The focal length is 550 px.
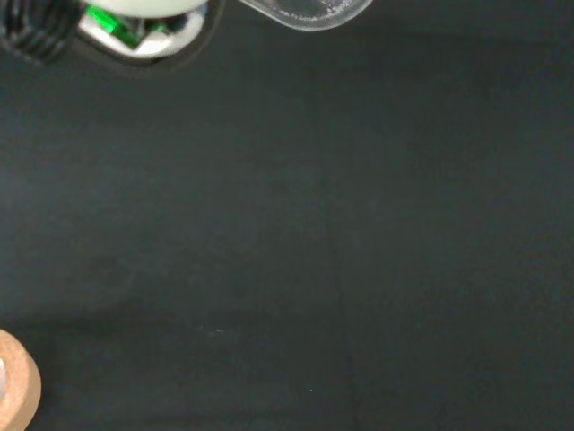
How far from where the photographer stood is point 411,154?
537 mm

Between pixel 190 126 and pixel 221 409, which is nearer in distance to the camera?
pixel 221 409

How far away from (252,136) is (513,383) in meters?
0.308

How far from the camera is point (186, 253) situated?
44.7cm

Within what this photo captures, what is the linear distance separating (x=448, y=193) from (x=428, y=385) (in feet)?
0.610

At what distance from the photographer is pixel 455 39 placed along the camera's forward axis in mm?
639

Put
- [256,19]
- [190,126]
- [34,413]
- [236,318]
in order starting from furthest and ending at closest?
[256,19]
[190,126]
[236,318]
[34,413]

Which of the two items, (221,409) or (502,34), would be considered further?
(502,34)

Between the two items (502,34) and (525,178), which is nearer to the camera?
(525,178)

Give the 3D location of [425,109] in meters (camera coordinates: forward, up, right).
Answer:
(0.572, 0.111, 0.141)

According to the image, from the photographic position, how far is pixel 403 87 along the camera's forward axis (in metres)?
0.585

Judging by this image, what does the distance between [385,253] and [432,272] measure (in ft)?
0.141

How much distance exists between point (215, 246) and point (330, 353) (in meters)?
0.127

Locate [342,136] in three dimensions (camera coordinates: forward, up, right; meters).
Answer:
(0.537, 0.079, 0.052)

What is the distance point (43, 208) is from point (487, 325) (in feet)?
1.228

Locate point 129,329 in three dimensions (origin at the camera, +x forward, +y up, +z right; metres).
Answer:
(0.408, -0.084, -0.119)

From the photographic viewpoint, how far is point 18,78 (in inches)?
20.36

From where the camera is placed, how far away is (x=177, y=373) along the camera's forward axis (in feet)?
1.300

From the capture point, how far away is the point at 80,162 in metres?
0.478

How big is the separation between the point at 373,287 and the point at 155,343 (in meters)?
0.179

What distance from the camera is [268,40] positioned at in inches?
23.39

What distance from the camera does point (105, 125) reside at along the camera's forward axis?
503 millimetres

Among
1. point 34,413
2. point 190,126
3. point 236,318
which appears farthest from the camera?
point 190,126
